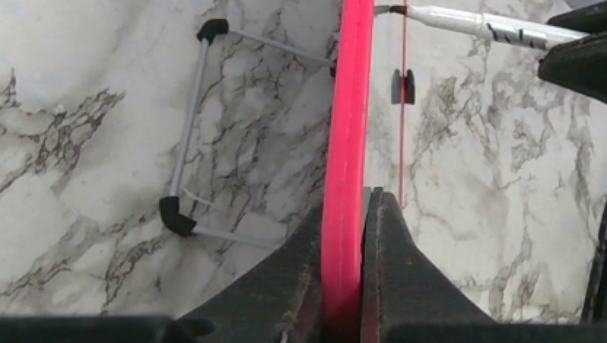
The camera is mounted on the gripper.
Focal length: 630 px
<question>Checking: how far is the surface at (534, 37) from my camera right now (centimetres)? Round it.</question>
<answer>23 cm.</answer>
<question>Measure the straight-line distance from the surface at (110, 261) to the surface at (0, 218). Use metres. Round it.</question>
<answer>0.05 m.</answer>
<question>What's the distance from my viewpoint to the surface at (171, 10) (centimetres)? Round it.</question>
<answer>43 cm.</answer>
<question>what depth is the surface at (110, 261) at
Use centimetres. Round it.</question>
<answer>34 cm.</answer>
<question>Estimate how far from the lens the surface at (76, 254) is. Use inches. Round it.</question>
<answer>13 in.</answer>
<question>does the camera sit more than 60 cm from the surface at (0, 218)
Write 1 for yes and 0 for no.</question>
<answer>0</answer>
